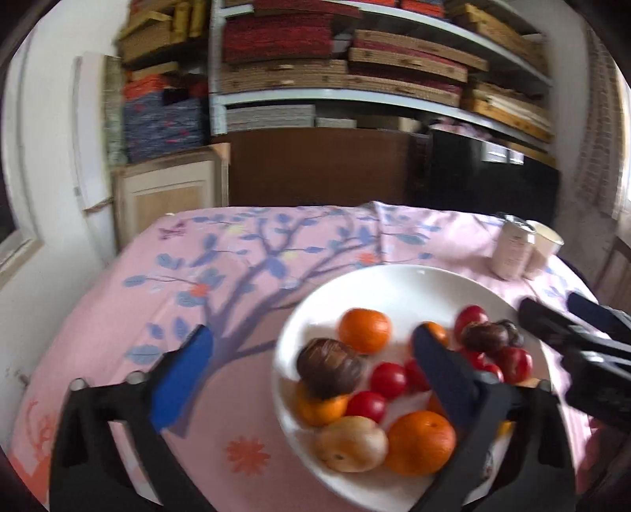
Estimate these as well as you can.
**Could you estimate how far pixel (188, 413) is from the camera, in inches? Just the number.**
5.8

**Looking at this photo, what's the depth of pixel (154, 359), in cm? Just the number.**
18.4

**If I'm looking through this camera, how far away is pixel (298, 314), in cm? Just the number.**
20.6

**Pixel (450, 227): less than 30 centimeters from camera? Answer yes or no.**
no

